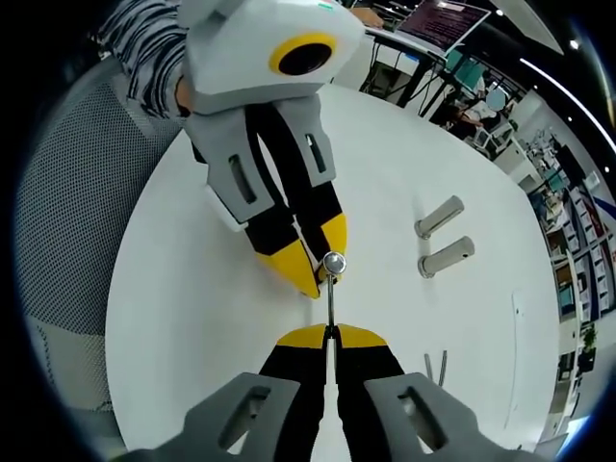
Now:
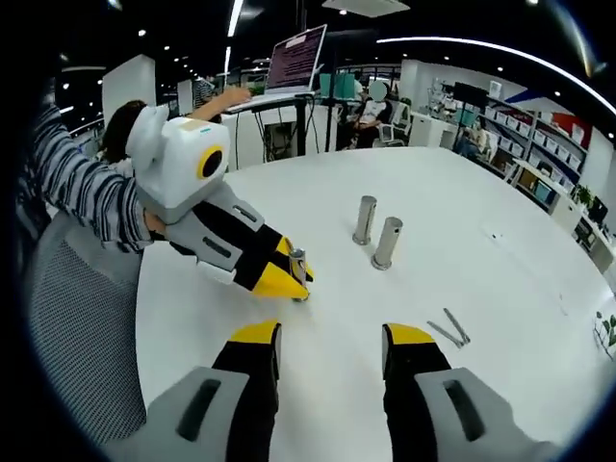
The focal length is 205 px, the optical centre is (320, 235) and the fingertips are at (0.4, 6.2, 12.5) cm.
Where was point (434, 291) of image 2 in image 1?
[447, 329]
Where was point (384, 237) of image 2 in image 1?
[448, 251]
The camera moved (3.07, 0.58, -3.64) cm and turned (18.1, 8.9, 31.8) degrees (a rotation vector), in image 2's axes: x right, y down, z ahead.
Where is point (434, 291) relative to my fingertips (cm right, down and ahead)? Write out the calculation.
In image 1: (447, 329)
Lens distortion: too large to triangulate
Estimated depth ≈ 21.3 cm
Right of the camera ≈ 13.8 cm
Down from the camera ≈ 6.7 cm
Offset = (right, down, depth) - fingertips = (13.8, 6.7, 21.3) - (0.4, 6.2, 12.5) = (13.4, 0.5, 8.8) cm
Between the fingers? no
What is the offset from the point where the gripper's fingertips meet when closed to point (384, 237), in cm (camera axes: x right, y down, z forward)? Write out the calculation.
In image 1: (448, 251)
Lens distortion: too large to triangulate
Estimated depth ≈ 22.0 cm
Right of the camera ≈ 7.1 cm
Down from the camera ≈ 0.1 cm
Offset = (right, down, depth) - fingertips = (7.1, 0.1, 22.0) - (0.4, 6.2, 12.5) = (6.7, -6.1, 9.5) cm
Between the fingers? no
